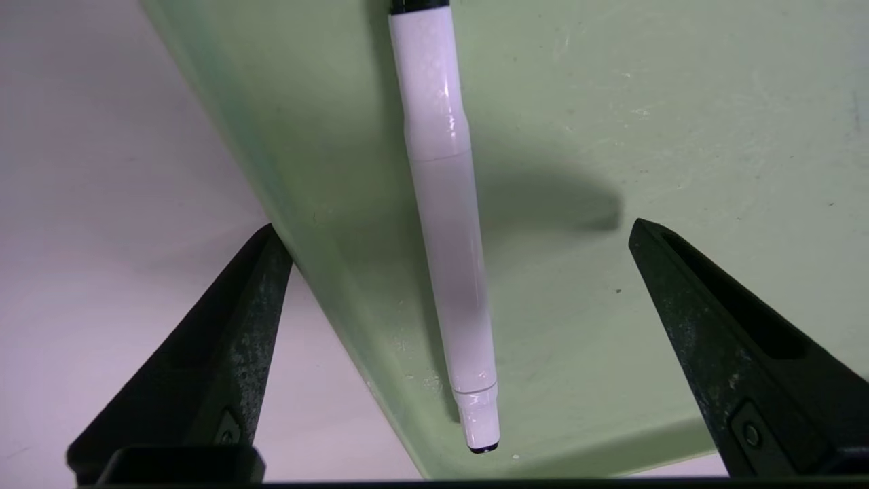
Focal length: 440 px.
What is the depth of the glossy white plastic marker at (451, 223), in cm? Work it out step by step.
True size ≈ 1.5 cm
Edge pixels: (422, 228), (478, 220)
Size in pixels = √((478 - 422)² + (228 - 220)²) = 57 px
Depth = focal length · true size / size in pixels = 440 · 1.5 / 57 = 11.6 cm
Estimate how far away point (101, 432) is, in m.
0.063
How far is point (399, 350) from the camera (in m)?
0.153
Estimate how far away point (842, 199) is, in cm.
13.8
